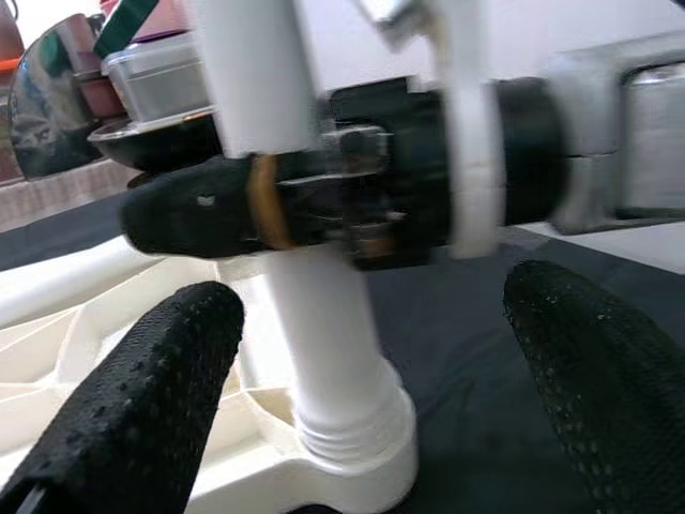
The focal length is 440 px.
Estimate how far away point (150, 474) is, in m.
0.061
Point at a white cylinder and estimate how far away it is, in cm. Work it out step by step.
Position in the image: (250, 47)
Edges: (207, 84), (306, 62)
Size in pixels = sqrt((306 - 207)^2 + (84 - 62)^2) = 101 px
Actual size: about 3.1 cm
Distance = focal length * actual size / size in pixels = 440 * 3.1 / 101 = 13.5 cm
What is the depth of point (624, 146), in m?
0.111
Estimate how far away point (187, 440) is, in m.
0.071
